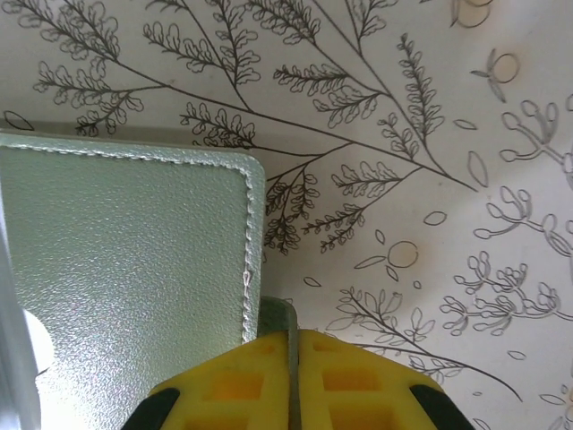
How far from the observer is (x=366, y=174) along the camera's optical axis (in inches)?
3.70

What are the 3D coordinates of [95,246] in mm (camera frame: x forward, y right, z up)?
(88, -49, -8)

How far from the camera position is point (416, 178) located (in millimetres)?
95

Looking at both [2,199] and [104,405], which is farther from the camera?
[104,405]

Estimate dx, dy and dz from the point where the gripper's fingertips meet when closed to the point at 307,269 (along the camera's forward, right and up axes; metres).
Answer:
(0.009, 0.004, 0.020)

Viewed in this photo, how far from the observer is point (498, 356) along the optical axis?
0.118 m

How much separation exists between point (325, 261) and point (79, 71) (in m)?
0.079

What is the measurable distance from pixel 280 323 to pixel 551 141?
0.091 m

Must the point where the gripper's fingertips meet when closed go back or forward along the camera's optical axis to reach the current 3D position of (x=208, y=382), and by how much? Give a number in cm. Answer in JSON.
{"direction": "back", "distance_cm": 2.7}

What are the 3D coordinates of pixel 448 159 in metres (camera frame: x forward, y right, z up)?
(0.094, 0.043, 0.015)

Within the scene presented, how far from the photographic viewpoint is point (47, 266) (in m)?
0.089

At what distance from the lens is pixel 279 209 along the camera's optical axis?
0.315 ft

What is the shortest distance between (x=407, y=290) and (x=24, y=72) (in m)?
0.117

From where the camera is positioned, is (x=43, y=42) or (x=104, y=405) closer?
(x=43, y=42)

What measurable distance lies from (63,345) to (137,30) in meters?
0.085

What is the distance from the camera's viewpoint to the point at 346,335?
112mm

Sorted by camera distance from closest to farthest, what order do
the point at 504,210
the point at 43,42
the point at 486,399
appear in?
the point at 43,42
the point at 504,210
the point at 486,399

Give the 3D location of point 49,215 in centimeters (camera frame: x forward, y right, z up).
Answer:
(8.4, -5.8, 0.0)

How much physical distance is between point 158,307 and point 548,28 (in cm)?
12.1

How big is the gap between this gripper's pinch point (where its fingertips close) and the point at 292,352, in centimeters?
1.8

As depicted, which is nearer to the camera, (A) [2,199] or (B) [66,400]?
(A) [2,199]

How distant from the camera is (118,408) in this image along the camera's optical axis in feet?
0.346

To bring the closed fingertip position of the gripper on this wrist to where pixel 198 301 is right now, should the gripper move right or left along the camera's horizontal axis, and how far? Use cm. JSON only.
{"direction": "left", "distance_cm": 2.6}

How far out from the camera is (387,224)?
0.326ft

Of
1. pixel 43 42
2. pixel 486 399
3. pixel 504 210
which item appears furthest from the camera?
pixel 486 399

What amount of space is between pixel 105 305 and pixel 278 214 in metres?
0.053

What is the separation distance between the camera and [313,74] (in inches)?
3.34
